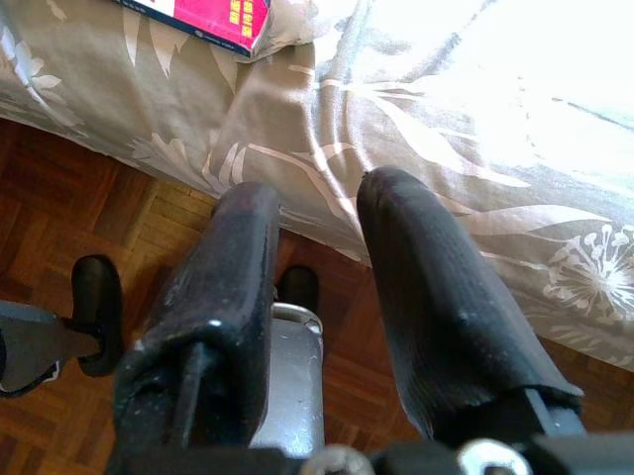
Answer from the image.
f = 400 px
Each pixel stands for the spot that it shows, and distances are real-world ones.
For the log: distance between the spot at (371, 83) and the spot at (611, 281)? ~23.4 centimeters
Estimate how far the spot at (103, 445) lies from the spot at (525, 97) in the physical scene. ~82.9 centimeters
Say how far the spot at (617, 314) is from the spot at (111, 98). ~42.2 centimeters
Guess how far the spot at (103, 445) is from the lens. ~70.6 centimeters
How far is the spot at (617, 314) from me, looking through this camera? ~31.7 centimeters
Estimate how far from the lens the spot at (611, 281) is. ~30.0 centimeters
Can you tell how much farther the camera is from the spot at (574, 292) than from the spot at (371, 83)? ~4.8 centimeters
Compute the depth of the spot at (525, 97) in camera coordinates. ~26.9 centimeters
